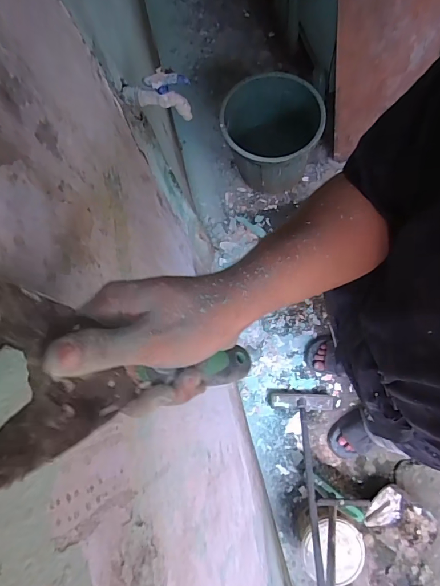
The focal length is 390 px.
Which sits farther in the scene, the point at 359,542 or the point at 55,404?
the point at 359,542

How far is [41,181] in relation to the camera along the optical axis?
286 mm

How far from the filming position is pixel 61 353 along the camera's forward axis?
0.201 metres

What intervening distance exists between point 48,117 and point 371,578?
1.755m

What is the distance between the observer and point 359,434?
137.6 centimetres

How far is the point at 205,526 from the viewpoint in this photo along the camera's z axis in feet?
1.696

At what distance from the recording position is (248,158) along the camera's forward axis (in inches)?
49.08

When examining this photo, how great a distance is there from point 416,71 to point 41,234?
1.427 m

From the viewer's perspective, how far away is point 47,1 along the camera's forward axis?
400mm

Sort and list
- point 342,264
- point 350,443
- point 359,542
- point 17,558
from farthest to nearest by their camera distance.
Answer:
point 350,443 > point 359,542 > point 342,264 > point 17,558

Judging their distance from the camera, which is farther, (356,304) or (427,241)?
(356,304)

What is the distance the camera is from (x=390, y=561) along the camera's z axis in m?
1.441

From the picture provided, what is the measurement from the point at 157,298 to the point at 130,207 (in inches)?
12.56

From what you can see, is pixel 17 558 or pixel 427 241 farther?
pixel 427 241

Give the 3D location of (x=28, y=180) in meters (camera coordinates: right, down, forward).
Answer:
(-0.124, -0.076, 0.268)

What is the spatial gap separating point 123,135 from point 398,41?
3.487 ft

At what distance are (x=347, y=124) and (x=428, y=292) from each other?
1298mm

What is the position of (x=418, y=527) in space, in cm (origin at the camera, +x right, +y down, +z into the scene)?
(68.9, 79.9, 134.4)

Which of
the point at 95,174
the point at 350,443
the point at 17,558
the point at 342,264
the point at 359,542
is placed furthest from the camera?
the point at 350,443

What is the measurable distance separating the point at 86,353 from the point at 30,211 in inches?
4.46

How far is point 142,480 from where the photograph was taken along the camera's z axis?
0.346 metres

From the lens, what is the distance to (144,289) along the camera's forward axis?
23.1cm

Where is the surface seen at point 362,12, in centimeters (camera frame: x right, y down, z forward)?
(40.6, -80.1, 102.2)
